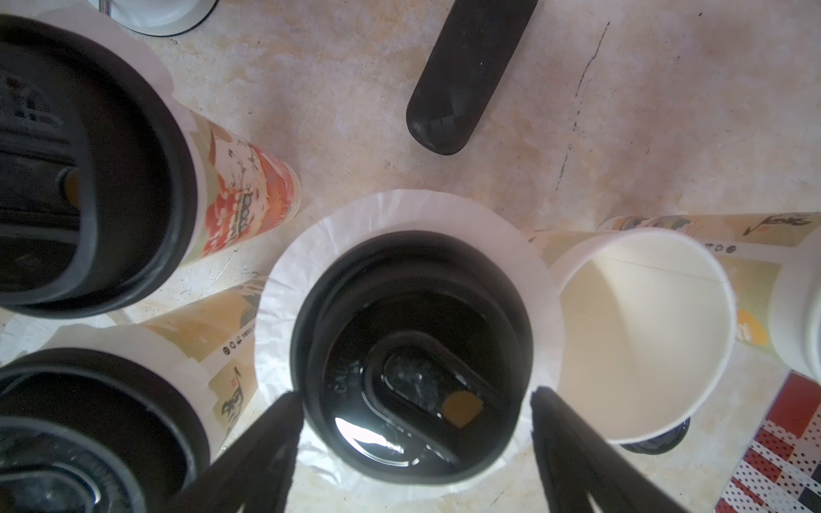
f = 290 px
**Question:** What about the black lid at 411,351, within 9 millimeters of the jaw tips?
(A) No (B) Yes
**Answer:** (A) No

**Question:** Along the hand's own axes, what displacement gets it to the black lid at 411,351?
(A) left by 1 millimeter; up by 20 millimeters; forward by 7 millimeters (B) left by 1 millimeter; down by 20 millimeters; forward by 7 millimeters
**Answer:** (A) left by 1 millimeter; up by 20 millimeters; forward by 7 millimeters

